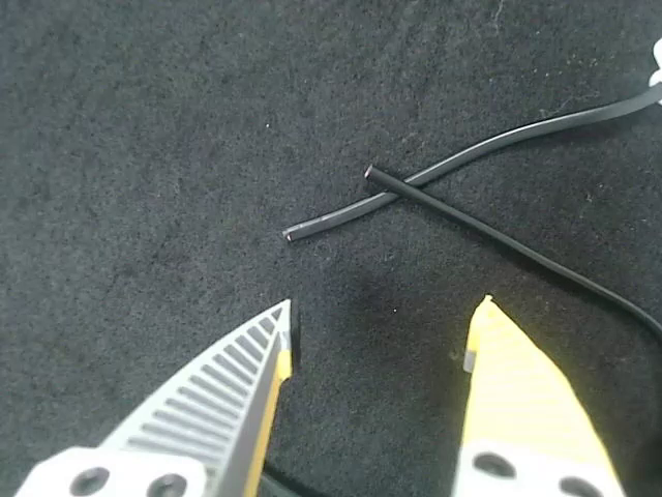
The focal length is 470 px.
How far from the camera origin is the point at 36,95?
5.69 inches

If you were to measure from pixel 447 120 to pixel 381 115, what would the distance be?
0.071ft

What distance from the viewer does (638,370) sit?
0.166 meters

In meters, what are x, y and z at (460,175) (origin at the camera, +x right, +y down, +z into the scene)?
(0.046, -0.022, 0.154)

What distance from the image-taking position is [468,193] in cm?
15.5

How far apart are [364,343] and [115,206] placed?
92mm

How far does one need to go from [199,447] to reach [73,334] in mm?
94

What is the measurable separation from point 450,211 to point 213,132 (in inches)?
3.18

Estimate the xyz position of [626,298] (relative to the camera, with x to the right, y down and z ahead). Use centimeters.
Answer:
(10.5, 1.9, 16.2)

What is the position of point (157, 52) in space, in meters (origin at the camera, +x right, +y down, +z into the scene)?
(-0.050, -0.058, 0.145)

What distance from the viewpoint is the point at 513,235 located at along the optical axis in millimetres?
158

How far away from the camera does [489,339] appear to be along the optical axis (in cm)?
11.4

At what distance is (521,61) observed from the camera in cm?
15.2

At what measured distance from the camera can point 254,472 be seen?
0.297 feet

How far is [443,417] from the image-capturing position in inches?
6.41

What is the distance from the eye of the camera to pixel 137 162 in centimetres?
14.8

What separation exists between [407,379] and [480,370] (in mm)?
63

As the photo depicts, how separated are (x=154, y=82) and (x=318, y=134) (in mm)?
53
